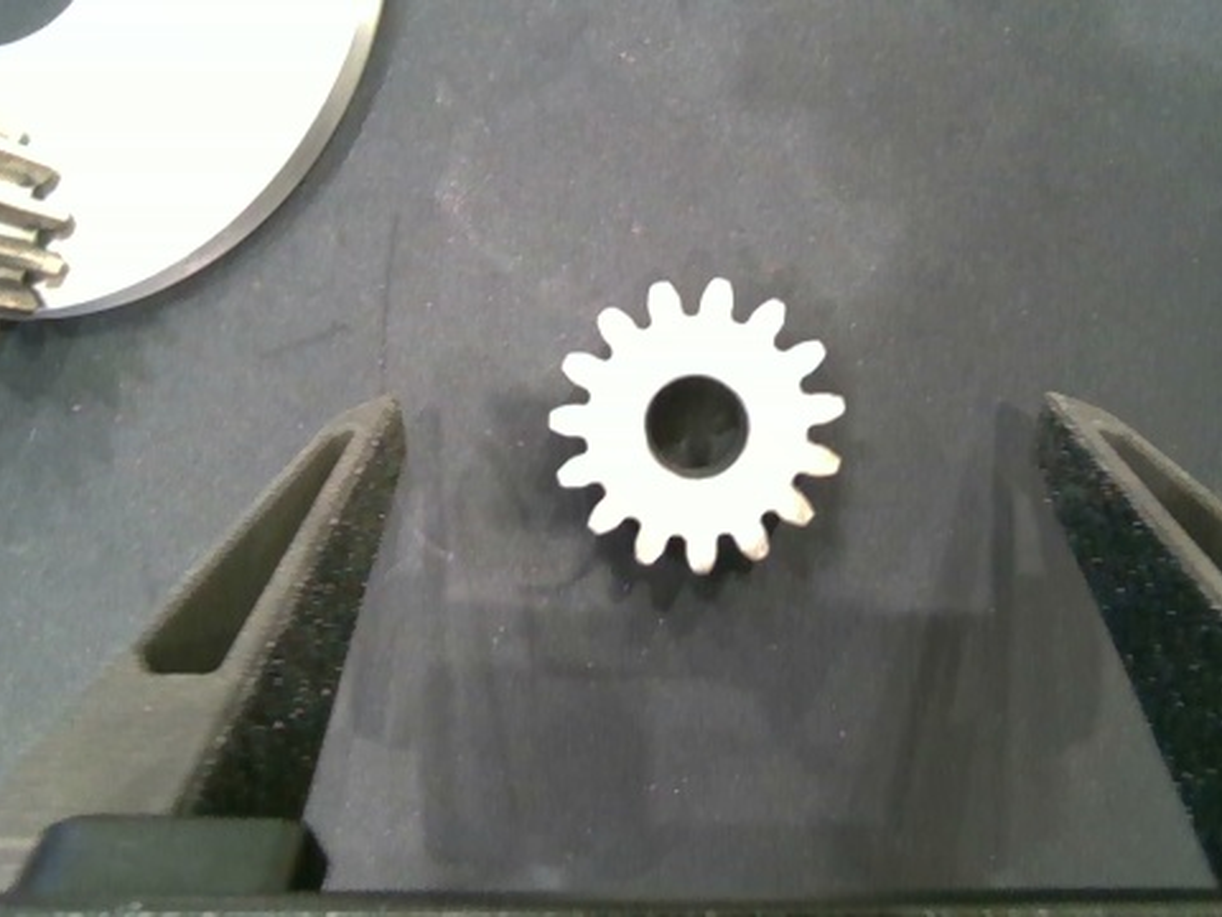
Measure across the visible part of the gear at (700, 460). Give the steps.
Actual size ~ 3.7 cm
Edge pixels: (688, 314), (710, 565)
Apparent size = sqrt((710 - 688)**2 + (565 - 314)**2) = 252 px
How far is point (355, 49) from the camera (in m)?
0.137
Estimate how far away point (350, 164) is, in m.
0.144
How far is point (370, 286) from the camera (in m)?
0.145
